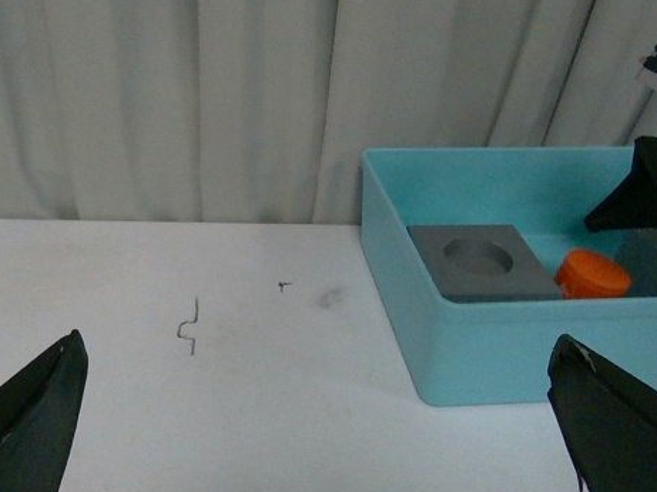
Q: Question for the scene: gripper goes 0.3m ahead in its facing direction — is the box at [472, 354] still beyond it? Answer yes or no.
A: no
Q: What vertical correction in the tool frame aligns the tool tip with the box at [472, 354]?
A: down: 7.7in
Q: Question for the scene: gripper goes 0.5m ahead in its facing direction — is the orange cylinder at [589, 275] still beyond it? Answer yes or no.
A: no
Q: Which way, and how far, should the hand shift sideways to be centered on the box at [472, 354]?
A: right: 5.4in
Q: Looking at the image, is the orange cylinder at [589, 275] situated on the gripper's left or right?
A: right
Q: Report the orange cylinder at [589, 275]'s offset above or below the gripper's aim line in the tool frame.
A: down: 7.2in
